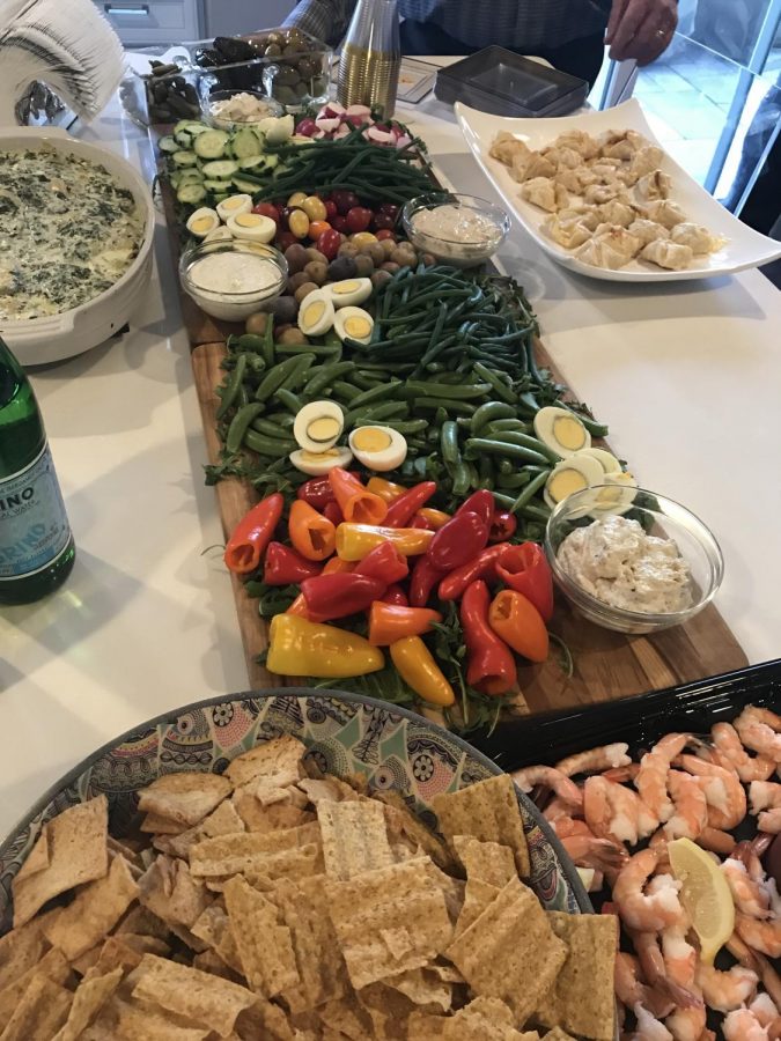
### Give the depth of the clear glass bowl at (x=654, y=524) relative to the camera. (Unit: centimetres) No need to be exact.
around 82cm

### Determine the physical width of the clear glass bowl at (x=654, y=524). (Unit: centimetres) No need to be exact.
around 12cm

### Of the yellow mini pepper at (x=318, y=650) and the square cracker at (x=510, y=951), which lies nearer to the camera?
the square cracker

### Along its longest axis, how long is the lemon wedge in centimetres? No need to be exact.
around 6cm

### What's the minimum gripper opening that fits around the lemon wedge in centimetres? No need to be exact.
around 3cm

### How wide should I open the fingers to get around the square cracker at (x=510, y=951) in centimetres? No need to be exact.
around 7cm

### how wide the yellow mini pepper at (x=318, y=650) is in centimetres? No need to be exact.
around 3cm

